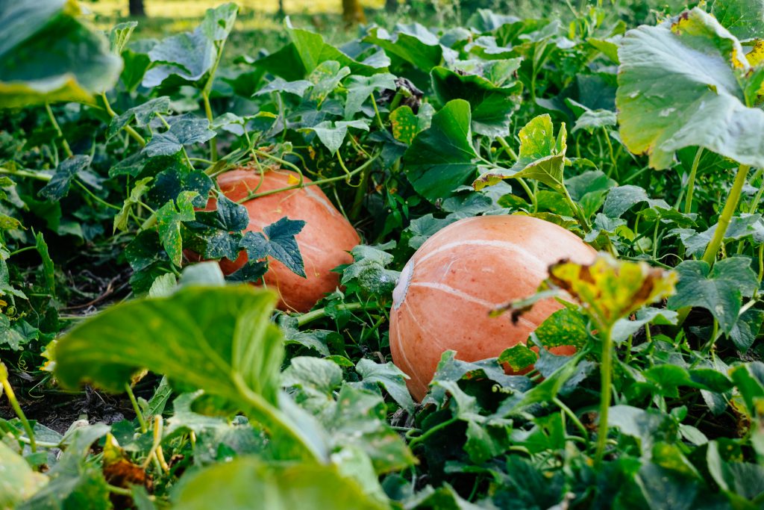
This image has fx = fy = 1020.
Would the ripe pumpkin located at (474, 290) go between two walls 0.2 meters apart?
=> Nope.
